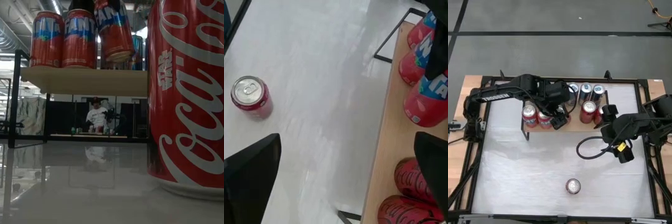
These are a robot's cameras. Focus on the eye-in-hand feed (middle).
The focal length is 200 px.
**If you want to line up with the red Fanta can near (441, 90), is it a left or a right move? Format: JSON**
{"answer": "right"}

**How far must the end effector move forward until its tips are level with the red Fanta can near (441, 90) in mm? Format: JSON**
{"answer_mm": 142}

